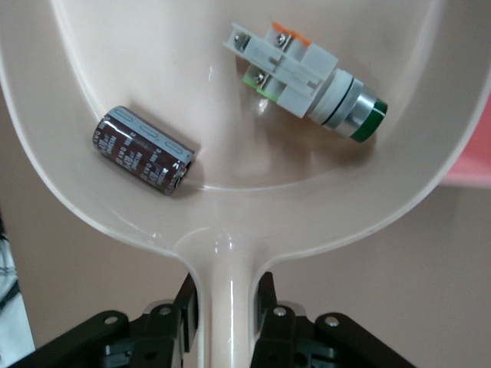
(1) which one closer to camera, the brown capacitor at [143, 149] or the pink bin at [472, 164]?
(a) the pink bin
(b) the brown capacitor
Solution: b
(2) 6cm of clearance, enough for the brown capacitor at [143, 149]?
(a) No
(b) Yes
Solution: b
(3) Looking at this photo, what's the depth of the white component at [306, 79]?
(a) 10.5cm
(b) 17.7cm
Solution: b
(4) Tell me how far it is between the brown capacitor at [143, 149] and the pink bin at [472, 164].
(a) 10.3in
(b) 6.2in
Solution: a
